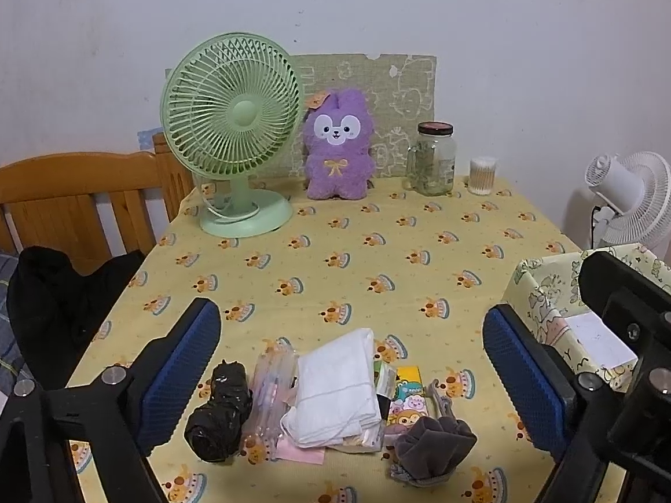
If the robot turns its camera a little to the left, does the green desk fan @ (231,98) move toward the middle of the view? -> yes
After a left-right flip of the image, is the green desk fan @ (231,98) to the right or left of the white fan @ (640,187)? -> right
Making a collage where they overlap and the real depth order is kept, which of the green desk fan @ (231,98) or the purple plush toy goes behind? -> the purple plush toy
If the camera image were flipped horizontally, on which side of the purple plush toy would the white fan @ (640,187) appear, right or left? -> left
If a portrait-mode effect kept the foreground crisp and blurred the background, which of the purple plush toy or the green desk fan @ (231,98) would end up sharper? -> the green desk fan
